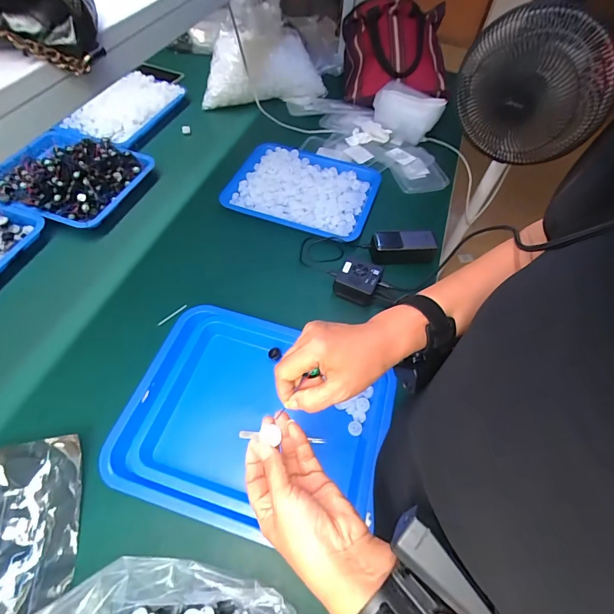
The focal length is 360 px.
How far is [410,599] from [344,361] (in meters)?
0.170

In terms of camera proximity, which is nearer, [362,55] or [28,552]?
[28,552]

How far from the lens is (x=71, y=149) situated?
74.3 cm

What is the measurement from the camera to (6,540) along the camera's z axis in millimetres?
468

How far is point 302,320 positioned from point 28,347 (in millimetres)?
555

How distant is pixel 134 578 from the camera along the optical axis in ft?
1.421

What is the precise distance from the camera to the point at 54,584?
466 mm

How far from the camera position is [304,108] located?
991 millimetres

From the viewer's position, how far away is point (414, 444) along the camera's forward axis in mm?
332

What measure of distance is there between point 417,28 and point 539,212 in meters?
0.738

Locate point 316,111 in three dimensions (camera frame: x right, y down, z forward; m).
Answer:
(0.028, -0.556, 0.993)

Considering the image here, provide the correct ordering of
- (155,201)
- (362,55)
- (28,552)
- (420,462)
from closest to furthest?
(420,462) → (28,552) → (155,201) → (362,55)

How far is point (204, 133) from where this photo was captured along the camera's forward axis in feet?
3.076

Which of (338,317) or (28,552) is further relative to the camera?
(338,317)

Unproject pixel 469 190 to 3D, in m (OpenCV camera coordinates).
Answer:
(0.472, -0.343, 1.035)

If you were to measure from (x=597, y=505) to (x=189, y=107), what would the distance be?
42.34 inches

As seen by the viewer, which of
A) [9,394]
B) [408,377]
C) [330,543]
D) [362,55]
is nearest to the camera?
[330,543]

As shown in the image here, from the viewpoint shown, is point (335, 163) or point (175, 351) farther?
point (335, 163)

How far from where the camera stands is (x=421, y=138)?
3.198 ft

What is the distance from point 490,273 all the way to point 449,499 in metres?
0.225

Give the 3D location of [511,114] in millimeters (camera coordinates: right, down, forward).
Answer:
(458, -432, 784)

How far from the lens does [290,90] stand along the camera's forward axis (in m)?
0.975

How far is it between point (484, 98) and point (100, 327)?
92.4cm
